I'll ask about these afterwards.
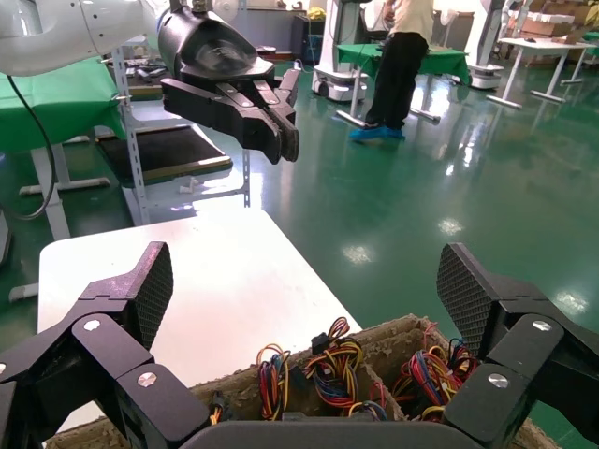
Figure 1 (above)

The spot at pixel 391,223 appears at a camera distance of 239 centimetres.
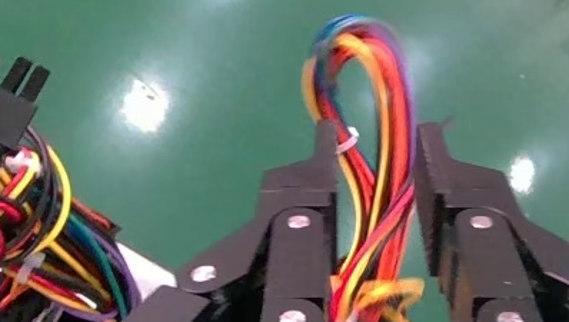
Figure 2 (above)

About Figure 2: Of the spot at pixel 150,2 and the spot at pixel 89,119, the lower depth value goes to the spot at pixel 89,119.
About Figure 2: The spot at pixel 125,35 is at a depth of 156 centimetres.
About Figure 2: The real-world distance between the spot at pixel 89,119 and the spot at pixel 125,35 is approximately 27 centimetres.
